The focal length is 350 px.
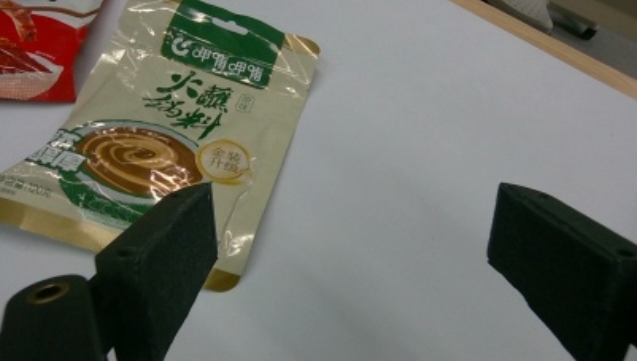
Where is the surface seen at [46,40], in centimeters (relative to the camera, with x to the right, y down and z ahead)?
(-16.2, -8.3, 20.6)

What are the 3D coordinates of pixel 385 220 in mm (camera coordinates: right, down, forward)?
(37, 22, 190)

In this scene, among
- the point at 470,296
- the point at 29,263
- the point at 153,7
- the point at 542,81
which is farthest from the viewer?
the point at 542,81

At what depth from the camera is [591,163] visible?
0.24 m

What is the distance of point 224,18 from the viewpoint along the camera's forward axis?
0.23 meters

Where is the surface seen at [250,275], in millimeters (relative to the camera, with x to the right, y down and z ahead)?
(-32, 44, 161)

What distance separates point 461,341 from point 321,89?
0.17m

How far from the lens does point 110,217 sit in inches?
6.14

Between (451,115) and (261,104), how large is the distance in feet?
0.45

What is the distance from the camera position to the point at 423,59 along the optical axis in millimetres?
284

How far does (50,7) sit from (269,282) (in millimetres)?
230

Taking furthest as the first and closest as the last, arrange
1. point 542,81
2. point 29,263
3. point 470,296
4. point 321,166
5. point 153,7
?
point 542,81
point 153,7
point 321,166
point 470,296
point 29,263

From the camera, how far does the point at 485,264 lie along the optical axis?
184 millimetres

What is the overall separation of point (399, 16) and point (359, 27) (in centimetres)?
5.0

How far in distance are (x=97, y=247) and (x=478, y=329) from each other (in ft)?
0.59

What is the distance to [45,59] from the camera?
0.20 m

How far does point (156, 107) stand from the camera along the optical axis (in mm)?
195

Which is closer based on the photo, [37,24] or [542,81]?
[37,24]

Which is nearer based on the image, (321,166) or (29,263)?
(29,263)

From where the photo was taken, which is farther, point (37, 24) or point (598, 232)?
point (37, 24)

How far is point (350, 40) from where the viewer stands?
284 mm

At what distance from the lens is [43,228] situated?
151 mm

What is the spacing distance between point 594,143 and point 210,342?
0.30 meters
